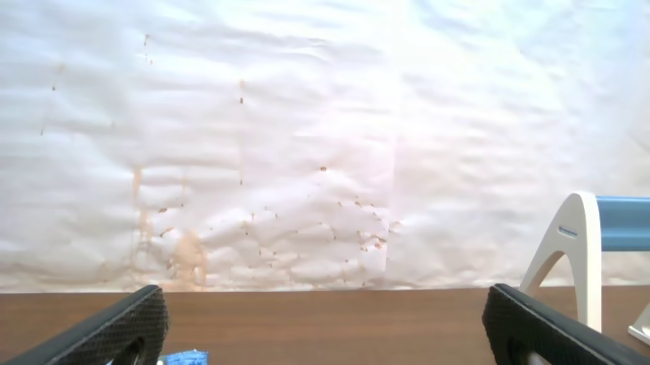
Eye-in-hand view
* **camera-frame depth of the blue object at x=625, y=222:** 41.4 cm
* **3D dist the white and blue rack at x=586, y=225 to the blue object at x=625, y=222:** 6.2 cm
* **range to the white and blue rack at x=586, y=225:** 39.9 cm
